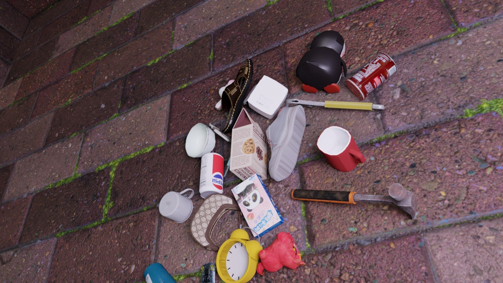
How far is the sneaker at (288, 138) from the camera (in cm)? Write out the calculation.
Edges: (294, 105), (275, 181)
Physical span across the view: about 22.1 cm
Span in pixels = sqrt((294 - 275)^2 + (181 - 105)^2) = 78 px
Focal length: about 360 px
Distance from the camera = focal length * physical span / span in pixels = 360 * 22.1 / 78 = 102.0 cm
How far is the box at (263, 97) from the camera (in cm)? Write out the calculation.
Edges: (277, 81), (256, 112)
Physical span across the view: about 12.2 cm
Span in pixels = sqrt((277 - 256)^2 + (112 - 81)^2) = 37 px
Distance from the camera = focal length * physical span / span in pixels = 360 * 12.2 / 37 = 118.7 cm
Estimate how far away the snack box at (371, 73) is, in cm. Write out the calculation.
Edges: (352, 92), (392, 59)
Physical span across the view: about 14.5 cm
Span in pixels = sqrt((392 - 352)^2 + (92 - 59)^2) = 52 px
Distance from the camera = focal length * physical span / span in pixels = 360 * 14.5 / 52 = 100.4 cm
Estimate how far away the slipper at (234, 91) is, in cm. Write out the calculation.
Edges: (247, 58), (221, 132)
Physical span across the view: about 25.6 cm
Span in pixels = sqrt((247 - 221)^2 + (132 - 58)^2) = 78 px
Distance from the camera = focal length * physical span / span in pixels = 360 * 25.6 / 78 = 118.2 cm
